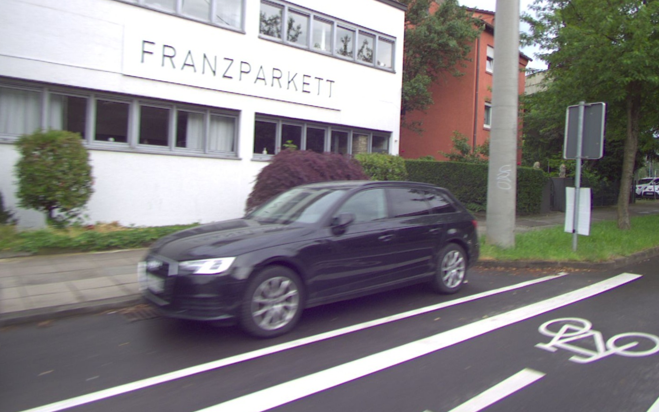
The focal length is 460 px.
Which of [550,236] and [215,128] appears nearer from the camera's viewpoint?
[550,236]

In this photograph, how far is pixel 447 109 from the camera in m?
23.7

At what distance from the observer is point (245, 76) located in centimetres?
1469

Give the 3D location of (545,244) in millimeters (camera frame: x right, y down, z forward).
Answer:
(4025, 680, 8926)

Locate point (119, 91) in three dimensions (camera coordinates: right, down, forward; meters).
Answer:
(-5.79, -3.01, 12.41)

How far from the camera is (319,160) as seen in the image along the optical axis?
11552 millimetres

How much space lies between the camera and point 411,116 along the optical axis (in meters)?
25.2

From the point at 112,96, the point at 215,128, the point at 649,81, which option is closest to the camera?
the point at 649,81

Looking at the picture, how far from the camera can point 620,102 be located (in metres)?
12.2

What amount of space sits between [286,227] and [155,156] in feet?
31.9

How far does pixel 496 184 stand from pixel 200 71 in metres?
9.22

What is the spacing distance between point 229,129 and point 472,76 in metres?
13.3

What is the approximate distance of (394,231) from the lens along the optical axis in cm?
540

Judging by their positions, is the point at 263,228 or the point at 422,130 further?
the point at 422,130

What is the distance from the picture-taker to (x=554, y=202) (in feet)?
62.0

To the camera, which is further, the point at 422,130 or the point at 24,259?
the point at 422,130

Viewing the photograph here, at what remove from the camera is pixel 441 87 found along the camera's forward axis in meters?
23.9

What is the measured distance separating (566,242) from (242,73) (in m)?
10.3

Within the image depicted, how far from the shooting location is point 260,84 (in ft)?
49.5

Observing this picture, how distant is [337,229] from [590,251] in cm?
594

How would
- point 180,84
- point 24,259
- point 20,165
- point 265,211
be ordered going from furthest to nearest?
1. point 180,84
2. point 20,165
3. point 24,259
4. point 265,211

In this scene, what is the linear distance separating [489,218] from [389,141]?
10.9 metres

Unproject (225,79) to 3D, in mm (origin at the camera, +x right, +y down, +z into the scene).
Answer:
(-3262, -3827, 14271)
